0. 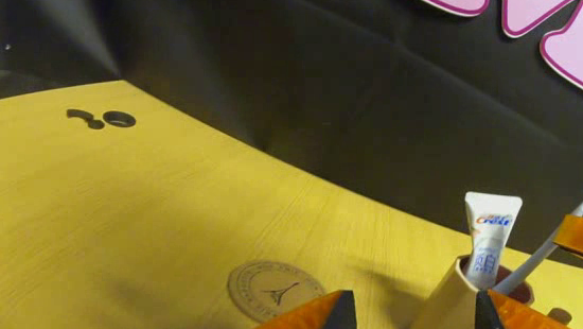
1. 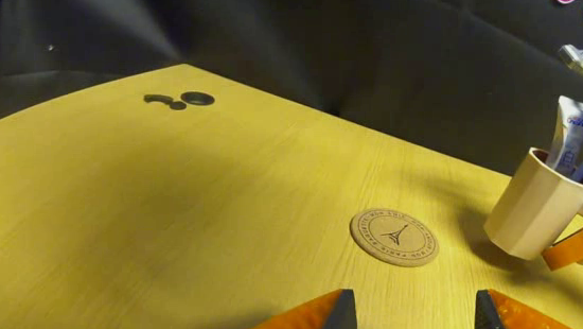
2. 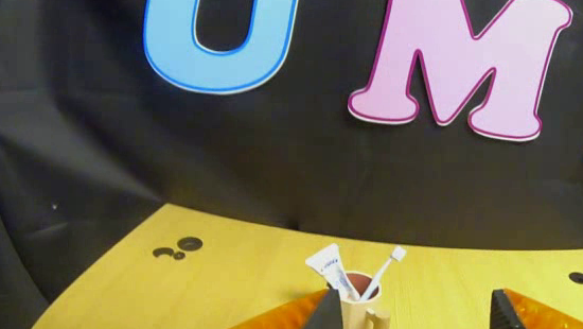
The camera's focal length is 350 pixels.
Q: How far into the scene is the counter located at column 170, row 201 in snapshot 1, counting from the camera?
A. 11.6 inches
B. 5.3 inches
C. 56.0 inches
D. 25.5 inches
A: A
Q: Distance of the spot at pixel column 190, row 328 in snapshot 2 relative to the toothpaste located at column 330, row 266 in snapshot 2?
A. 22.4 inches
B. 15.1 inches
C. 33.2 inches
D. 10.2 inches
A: D
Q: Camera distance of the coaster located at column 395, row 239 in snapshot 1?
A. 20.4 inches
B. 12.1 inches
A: B
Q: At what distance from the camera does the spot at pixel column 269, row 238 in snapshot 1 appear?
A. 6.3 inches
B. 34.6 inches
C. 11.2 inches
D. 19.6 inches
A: C
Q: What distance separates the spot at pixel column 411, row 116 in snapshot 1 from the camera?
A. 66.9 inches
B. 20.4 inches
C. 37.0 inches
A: B
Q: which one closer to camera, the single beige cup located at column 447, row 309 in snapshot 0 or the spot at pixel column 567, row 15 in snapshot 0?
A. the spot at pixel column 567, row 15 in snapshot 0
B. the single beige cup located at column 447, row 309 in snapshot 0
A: B
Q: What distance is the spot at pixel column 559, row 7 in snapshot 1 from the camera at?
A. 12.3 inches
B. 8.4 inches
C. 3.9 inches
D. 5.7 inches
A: A
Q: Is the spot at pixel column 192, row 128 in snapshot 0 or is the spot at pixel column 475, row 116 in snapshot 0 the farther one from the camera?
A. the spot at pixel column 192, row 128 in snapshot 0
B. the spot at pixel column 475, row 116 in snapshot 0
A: A
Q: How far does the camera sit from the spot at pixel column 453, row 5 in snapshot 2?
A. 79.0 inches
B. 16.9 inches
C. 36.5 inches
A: B
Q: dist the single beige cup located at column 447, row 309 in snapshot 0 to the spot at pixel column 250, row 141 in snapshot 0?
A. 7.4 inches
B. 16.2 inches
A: B
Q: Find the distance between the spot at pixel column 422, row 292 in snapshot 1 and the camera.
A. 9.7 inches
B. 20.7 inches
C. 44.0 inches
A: A
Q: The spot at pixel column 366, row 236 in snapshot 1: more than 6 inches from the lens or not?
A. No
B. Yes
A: B
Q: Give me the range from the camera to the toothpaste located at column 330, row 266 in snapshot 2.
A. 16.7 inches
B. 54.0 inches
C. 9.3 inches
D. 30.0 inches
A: A
